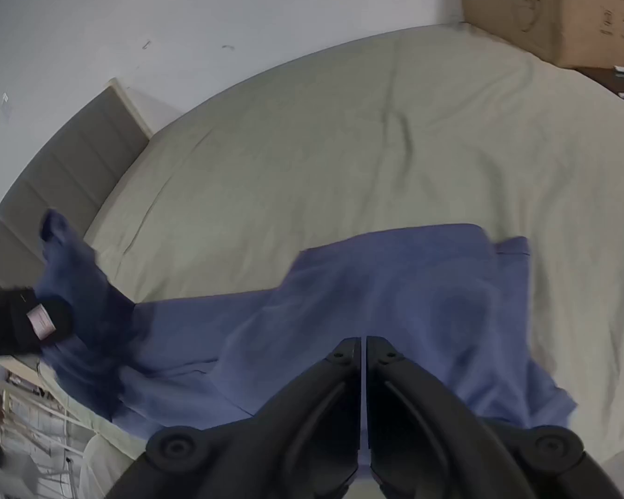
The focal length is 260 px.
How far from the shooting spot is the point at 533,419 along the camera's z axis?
9.8cm

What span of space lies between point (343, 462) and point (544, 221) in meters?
0.241

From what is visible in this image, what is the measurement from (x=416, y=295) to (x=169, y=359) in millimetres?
246

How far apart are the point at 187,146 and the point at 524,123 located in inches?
29.76

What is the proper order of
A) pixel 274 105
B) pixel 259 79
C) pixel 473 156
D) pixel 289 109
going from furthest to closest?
1. pixel 259 79
2. pixel 274 105
3. pixel 289 109
4. pixel 473 156

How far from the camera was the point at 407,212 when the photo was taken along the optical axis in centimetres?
23.8

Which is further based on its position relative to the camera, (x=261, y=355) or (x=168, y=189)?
(x=168, y=189)

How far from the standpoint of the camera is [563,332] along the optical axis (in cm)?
12.3

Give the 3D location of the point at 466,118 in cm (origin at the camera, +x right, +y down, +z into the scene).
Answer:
(20.2, -17.6, 28.2)

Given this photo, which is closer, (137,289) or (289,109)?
(137,289)

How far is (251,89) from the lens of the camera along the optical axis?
75.0 cm

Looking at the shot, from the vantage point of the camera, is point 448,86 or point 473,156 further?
point 448,86

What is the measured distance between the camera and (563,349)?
11.7cm

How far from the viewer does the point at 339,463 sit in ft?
0.239

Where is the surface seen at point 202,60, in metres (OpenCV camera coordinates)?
(-0.496, -0.757, 0.861)

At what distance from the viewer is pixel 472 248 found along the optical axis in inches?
7.20

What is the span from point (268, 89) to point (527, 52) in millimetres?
707

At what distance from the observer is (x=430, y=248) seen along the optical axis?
19.6 centimetres

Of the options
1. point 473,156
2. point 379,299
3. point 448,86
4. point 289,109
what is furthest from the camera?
point 289,109

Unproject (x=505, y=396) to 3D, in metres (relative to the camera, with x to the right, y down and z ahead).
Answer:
(0.110, 0.092, 0.113)

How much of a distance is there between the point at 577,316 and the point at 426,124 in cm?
29.2

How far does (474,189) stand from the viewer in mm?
219

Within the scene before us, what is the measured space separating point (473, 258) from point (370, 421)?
6.05 inches
